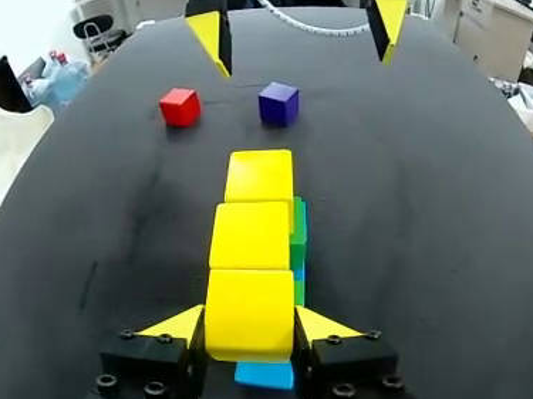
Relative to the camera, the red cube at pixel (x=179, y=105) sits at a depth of 29.2cm.
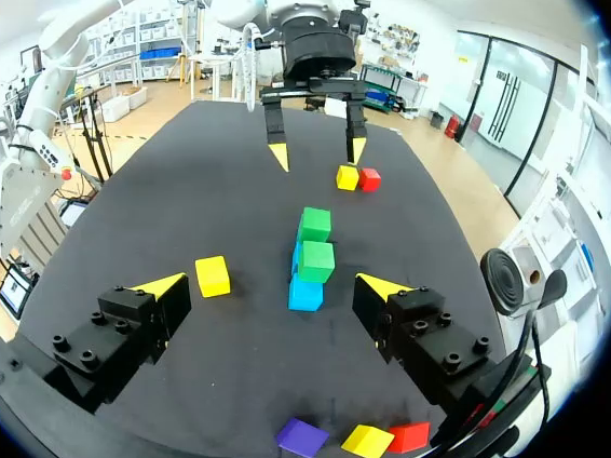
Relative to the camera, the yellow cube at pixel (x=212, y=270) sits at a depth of 21.0cm.
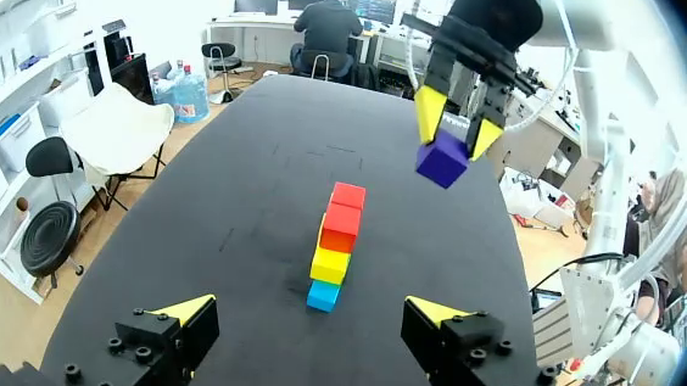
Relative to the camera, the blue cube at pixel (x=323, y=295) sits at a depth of 26.4cm.
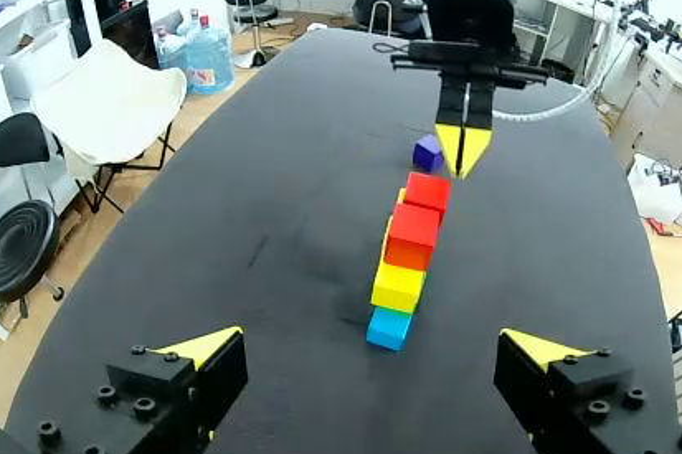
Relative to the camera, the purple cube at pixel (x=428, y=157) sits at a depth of 42.6cm.
